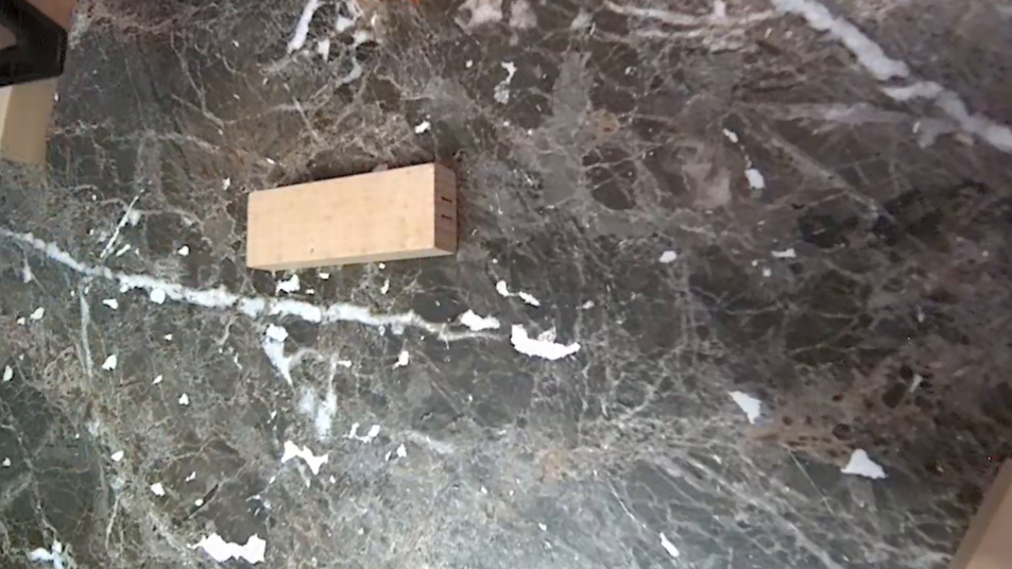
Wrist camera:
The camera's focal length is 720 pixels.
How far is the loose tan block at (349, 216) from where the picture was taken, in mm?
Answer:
229mm
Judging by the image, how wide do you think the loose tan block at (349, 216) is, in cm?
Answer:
2.6cm
